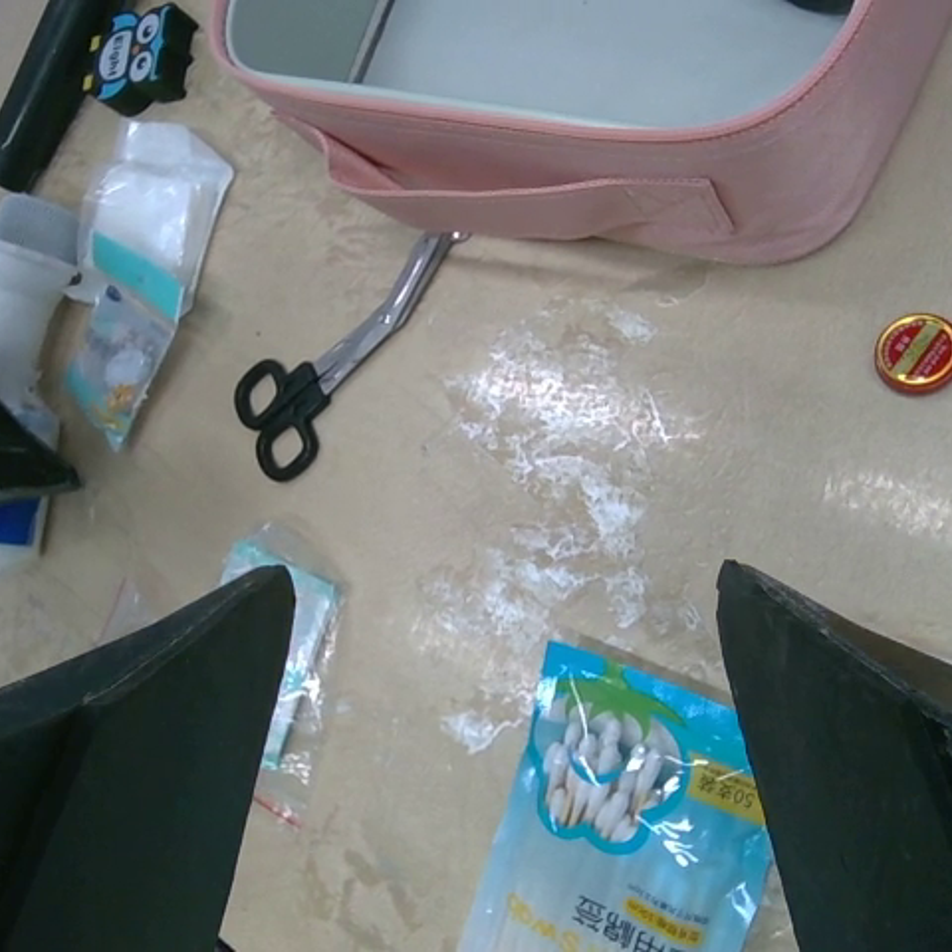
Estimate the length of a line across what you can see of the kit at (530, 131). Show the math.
Actual size ~ 22.0 cm
Edge pixels: (298, 131), (897, 131)
Apparent size = 897 - 298 = 599 px
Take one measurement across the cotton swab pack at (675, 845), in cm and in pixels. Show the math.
Actual size ~ 9.0 cm
Edge pixels: (510, 796), (766, 873)
Apparent size = sqrt((766 - 510)**2 + (873 - 796)**2) = 267 px
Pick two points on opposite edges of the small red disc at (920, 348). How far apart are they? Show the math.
Actual size ~ 2.6 cm
Edge pixels: (920, 314), (920, 393)
Apparent size = 393 - 314 = 79 px
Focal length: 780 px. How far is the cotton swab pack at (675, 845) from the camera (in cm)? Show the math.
Depth = focal length * actual size / apparent size = 780 * 9.0 / 267 = 26.3 cm
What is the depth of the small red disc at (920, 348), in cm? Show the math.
Depth = focal length * actual size / apparent size = 780 * 2.6 / 79 = 25.7 cm
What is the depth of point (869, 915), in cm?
8.7
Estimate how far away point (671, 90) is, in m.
0.298
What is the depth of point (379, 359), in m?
0.351
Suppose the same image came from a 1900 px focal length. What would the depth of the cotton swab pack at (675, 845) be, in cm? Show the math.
Depth = focal length * actual size / apparent size = 1900 * 9.0 / 267 = 64.0 cm
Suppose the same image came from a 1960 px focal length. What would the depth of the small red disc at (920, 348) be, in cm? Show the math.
Depth = focal length * actual size / apparent size = 1960 * 2.6 / 79 = 64.5 cm
